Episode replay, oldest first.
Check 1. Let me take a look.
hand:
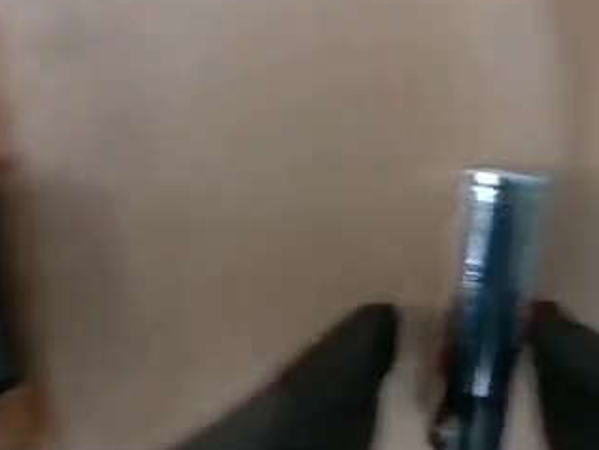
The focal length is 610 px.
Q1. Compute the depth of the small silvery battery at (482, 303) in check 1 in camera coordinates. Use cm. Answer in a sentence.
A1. The depth at the small silvery battery at (482, 303) in check 1 is 8.7 centimetres.

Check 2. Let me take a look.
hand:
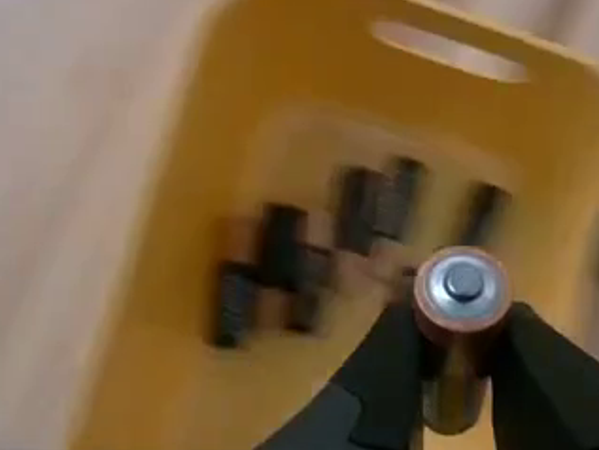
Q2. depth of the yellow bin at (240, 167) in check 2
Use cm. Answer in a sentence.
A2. The yellow bin at (240, 167) in check 2 sits 24.1 centimetres from the camera.

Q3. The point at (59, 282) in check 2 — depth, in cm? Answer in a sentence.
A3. Along the camera's viewing axis, the point at (59, 282) in check 2 is 24.7 centimetres out.

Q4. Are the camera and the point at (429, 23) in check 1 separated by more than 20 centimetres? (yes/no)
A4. no

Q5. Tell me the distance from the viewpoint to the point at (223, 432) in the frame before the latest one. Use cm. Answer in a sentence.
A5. Relative to the camera, the point at (223, 432) in the frame before the latest one sits at a depth of 6.5 centimetres.

